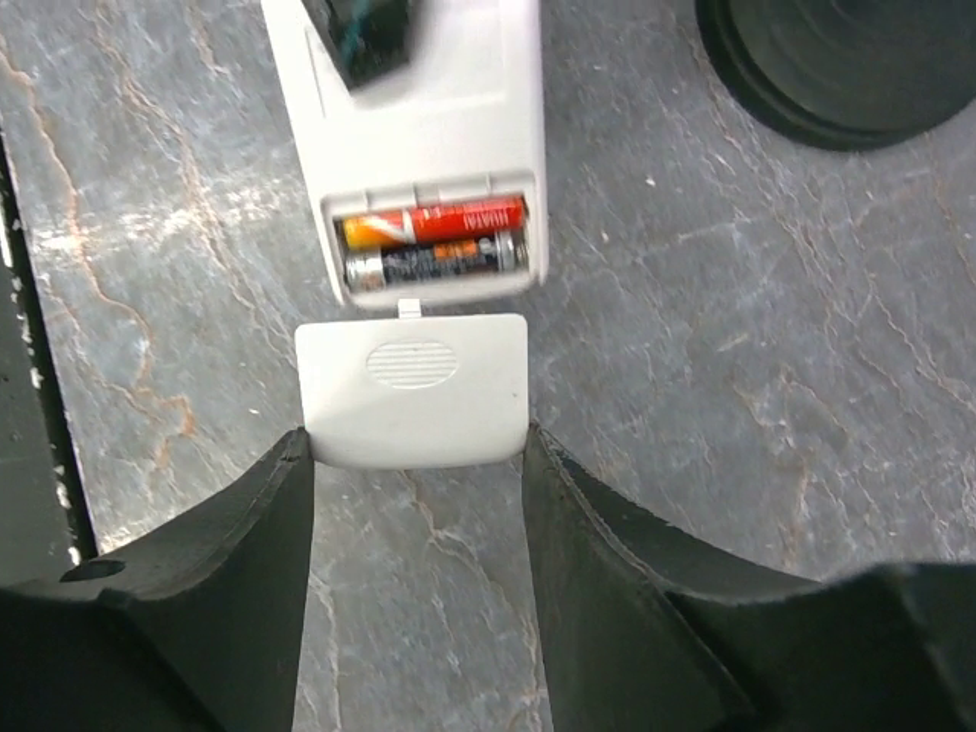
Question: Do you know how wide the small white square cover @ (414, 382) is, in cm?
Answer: Something like 3.3 centimetres.

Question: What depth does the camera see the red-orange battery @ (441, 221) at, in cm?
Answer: It's roughly 15.0 centimetres from the lens.

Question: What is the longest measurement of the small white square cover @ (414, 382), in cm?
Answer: It comes to about 4.8 centimetres.

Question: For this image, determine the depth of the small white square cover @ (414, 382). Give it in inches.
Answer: Maybe 5.5 inches.

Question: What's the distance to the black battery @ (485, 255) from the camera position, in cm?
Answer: 15.5 centimetres or so.

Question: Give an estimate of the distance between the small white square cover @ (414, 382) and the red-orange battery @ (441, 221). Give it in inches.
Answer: I'd say 1.5 inches.

